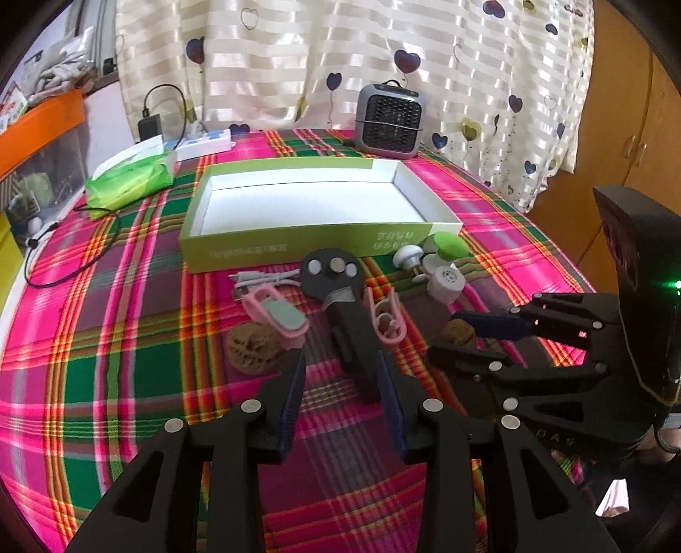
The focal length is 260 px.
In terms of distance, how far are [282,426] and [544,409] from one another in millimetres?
109

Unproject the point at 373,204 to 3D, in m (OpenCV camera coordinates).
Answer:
(0.038, -0.095, 0.284)

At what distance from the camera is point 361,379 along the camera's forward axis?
0.433 feet

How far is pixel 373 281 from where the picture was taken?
0.205 meters

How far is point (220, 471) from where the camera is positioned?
4.9 cm

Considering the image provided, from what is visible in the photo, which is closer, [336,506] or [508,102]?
[336,506]

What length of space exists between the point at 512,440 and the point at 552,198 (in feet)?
3.585

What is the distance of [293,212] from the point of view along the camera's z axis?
0.256m

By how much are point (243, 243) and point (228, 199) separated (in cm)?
11.9

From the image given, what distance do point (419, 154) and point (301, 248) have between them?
426 mm

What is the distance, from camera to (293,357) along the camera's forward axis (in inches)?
4.25

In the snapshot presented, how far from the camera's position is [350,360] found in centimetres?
13.7

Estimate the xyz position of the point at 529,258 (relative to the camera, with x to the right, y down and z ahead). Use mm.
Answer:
(240, -38, 268)

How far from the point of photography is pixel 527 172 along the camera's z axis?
68.0 cm

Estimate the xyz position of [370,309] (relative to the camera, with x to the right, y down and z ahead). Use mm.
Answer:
(19, 13, 163)

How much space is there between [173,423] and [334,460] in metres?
0.086

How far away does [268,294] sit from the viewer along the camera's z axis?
162 mm

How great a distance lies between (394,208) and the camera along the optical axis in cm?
28.5

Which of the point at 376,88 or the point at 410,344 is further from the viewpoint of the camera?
the point at 376,88

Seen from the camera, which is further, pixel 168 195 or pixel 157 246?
pixel 168 195

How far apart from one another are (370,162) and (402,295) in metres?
0.196

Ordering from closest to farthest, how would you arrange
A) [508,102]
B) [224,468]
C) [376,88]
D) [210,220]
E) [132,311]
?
[224,468]
[132,311]
[210,220]
[376,88]
[508,102]

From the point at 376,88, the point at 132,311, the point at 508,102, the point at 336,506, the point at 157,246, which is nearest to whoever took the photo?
the point at 336,506
